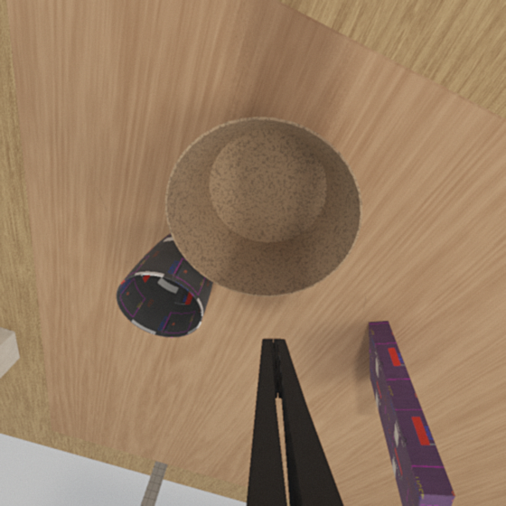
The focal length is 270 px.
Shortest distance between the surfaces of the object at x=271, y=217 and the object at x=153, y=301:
0.5 centimeters
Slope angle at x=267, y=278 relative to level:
76°
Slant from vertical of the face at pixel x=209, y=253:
14°
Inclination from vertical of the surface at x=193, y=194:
15°
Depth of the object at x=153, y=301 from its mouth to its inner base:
10.5 centimeters
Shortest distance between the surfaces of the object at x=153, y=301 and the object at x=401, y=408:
23.0 centimeters
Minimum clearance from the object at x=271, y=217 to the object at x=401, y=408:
16.4 centimeters
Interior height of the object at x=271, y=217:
7.5 centimeters
